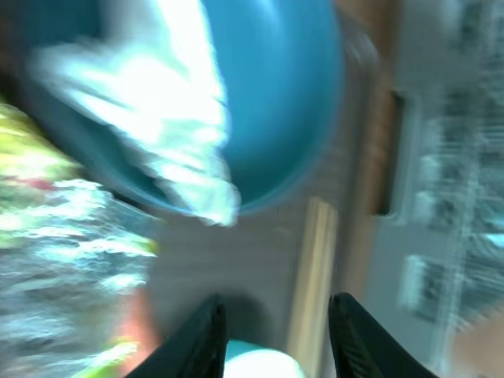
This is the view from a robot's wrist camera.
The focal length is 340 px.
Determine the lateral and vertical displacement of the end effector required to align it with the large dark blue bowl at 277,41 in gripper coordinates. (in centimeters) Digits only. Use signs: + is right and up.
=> -0.1, 5.9
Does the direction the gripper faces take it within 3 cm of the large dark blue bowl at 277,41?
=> nope
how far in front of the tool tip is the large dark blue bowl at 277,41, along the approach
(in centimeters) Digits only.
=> 22.1
